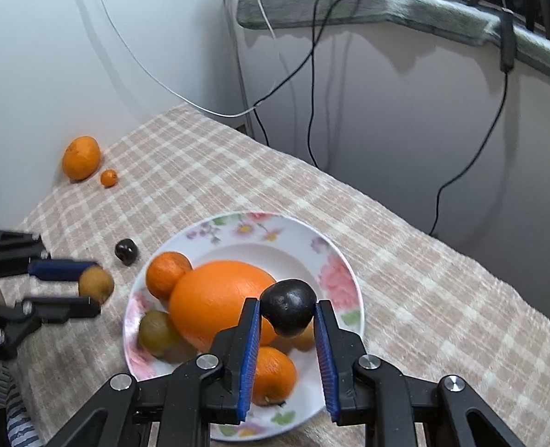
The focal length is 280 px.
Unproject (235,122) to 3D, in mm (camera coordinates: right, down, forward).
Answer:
(-92, -234, 625)

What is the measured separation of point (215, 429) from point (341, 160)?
0.464 m

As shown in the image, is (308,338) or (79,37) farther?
(79,37)

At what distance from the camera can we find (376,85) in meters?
0.346

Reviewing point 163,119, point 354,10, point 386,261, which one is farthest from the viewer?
point 163,119

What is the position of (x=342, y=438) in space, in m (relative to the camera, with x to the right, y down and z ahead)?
(0.044, 0.144, 0.146)

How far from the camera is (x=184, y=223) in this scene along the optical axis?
290 mm

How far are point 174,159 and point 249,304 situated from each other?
0.311 m

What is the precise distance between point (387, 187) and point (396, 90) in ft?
0.564

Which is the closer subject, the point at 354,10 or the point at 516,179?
the point at 516,179

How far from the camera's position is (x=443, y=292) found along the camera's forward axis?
0.672 ft

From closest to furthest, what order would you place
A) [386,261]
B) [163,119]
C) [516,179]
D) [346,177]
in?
[386,261] < [516,179] < [163,119] < [346,177]

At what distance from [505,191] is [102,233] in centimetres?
50.8

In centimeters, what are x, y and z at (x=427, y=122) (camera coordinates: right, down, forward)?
(19.9, -13.6, 32.1)

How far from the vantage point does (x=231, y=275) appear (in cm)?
16.9

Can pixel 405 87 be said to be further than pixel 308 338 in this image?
Yes

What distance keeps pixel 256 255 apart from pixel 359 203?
0.122 meters

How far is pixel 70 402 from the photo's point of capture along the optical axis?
16.9 centimetres

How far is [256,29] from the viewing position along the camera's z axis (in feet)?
1.434

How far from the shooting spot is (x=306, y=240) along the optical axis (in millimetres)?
222

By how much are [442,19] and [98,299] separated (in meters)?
0.400

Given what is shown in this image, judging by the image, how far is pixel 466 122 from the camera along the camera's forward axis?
273mm

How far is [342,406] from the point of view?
0.064 m
